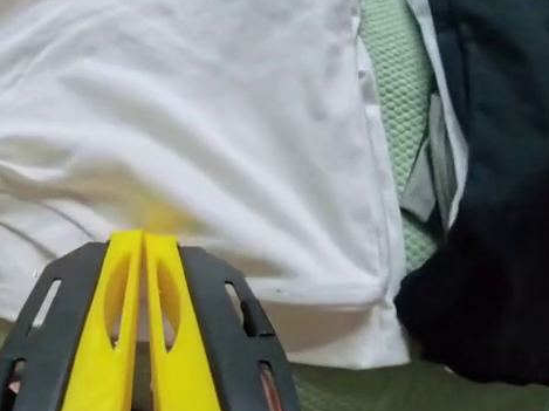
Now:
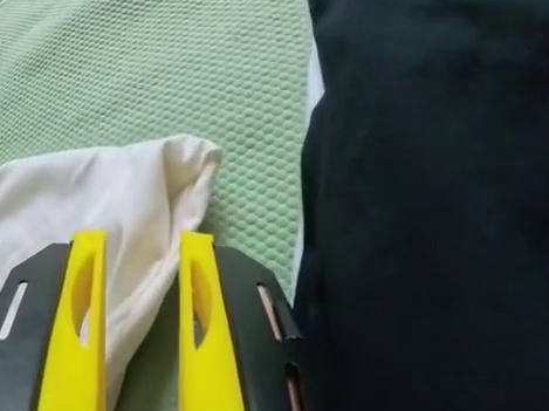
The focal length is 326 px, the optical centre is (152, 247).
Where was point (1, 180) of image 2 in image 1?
out of view
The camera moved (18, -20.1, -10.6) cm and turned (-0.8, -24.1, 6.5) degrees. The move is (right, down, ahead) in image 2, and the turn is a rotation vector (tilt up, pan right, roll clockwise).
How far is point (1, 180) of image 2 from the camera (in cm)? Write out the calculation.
Match in image 1: out of view, so can't triangulate
Depth by eye ≈ 34.7 cm
